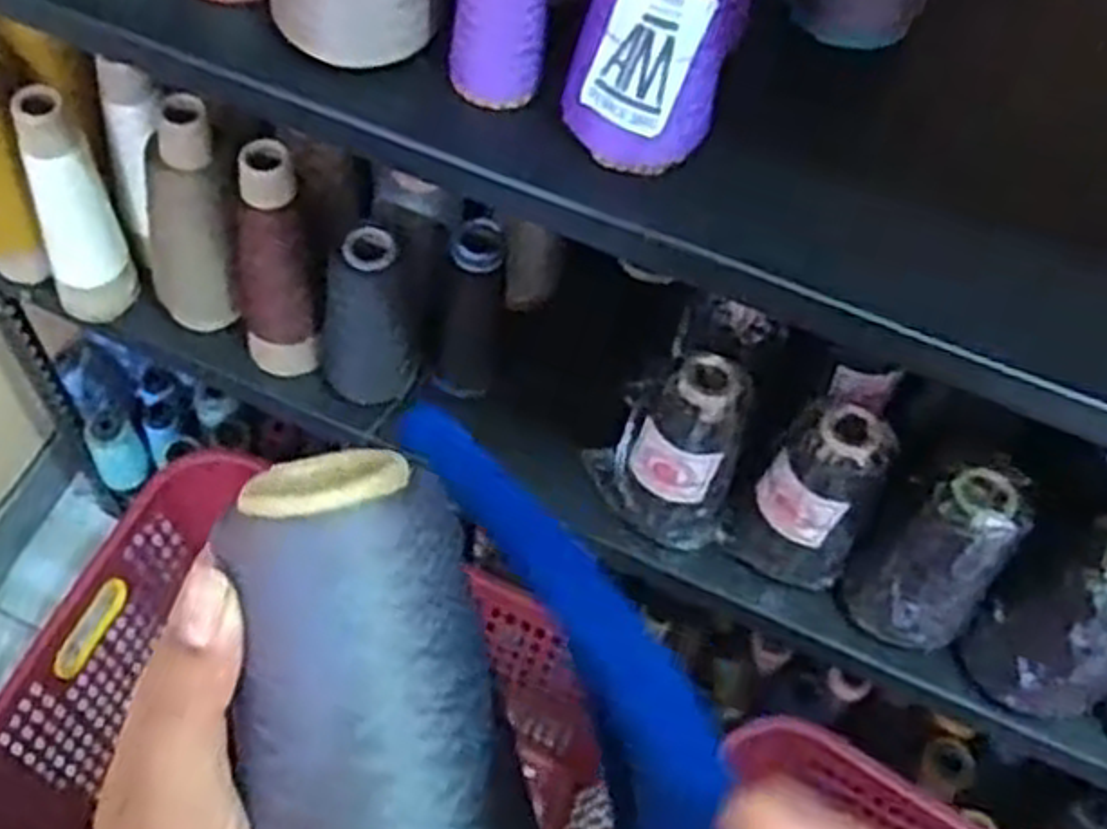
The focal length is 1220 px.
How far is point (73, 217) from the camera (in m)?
0.917
